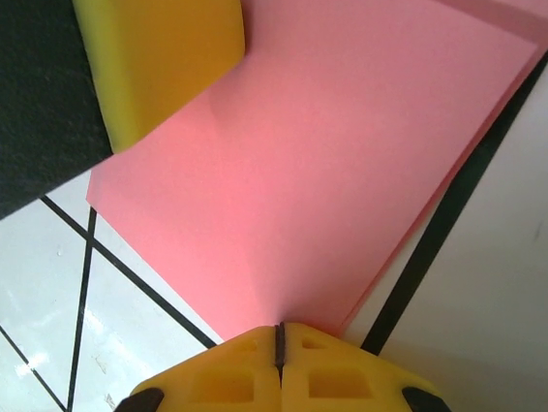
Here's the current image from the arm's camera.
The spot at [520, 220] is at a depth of 6.3 cm.
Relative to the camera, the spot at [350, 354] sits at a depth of 7.4 cm.
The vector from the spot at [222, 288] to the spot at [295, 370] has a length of 4.0 cm.
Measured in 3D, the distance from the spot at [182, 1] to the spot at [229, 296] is 7.0 cm.
